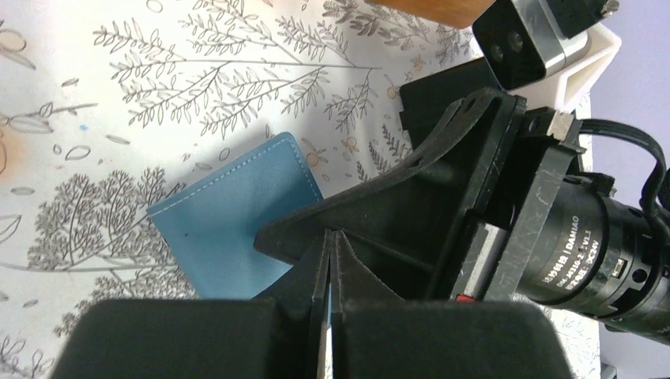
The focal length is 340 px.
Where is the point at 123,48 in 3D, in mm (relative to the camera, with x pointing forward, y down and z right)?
(145, -62, -92)

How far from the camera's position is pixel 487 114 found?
0.133 meters

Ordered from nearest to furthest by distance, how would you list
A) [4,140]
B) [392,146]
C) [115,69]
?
[4,140] < [115,69] < [392,146]

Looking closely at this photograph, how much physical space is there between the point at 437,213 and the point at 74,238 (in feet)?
0.484

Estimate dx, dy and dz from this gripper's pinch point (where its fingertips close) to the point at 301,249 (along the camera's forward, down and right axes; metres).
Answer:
(0.005, 0.007, -0.014)

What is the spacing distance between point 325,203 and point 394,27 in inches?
6.70

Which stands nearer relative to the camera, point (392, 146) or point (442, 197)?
point (442, 197)

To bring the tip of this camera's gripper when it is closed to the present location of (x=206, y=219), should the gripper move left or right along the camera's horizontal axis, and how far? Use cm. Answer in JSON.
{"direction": "left", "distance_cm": 5.6}

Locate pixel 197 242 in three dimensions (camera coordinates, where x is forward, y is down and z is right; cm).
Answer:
(15.1, 2.2, -6.2)

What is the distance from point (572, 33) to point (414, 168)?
0.273 feet

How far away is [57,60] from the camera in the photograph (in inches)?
5.15

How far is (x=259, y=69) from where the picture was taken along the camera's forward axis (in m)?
0.184

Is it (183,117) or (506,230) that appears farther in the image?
(183,117)

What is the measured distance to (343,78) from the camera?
22.1 cm

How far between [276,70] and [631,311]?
20.2 cm

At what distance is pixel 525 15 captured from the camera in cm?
14.0

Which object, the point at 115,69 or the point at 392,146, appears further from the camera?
the point at 392,146

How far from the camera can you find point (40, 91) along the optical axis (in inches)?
5.02

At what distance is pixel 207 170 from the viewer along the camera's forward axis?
0.166 metres

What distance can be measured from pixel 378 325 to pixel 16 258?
15.2 cm

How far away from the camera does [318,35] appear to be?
0.209m

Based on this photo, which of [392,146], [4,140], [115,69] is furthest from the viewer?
[392,146]

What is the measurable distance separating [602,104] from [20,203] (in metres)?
0.717

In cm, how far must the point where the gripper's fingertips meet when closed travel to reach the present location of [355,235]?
1.1

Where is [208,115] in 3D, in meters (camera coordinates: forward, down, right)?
(0.166, -0.038, -0.063)

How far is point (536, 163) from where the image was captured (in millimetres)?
123

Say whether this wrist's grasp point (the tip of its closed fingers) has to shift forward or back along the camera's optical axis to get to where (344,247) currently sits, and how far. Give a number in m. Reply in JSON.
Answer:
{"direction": "back", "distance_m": 0.032}
